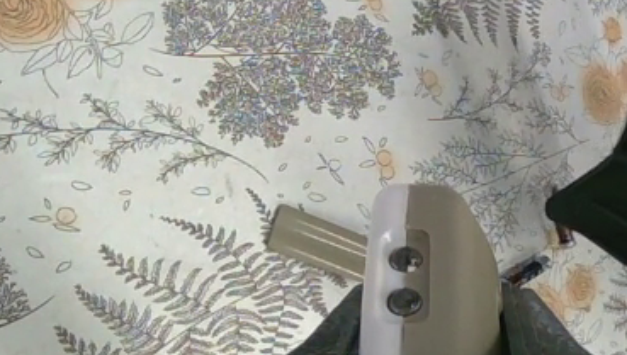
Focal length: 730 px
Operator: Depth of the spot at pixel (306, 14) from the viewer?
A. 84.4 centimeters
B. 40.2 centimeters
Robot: B
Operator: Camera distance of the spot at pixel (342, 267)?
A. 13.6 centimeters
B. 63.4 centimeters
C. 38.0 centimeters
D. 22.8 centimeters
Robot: C
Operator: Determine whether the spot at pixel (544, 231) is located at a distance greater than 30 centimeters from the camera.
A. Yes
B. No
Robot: A
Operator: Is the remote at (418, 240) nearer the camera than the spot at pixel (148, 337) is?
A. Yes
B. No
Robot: A
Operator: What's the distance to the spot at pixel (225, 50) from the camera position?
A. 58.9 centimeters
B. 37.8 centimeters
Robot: B
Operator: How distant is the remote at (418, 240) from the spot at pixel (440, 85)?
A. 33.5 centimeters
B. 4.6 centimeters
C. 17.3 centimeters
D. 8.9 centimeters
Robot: A
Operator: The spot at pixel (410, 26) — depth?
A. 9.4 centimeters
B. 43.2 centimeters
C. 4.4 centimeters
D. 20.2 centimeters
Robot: B
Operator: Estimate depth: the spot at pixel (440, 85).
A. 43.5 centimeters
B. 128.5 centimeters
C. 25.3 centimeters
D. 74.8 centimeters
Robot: A
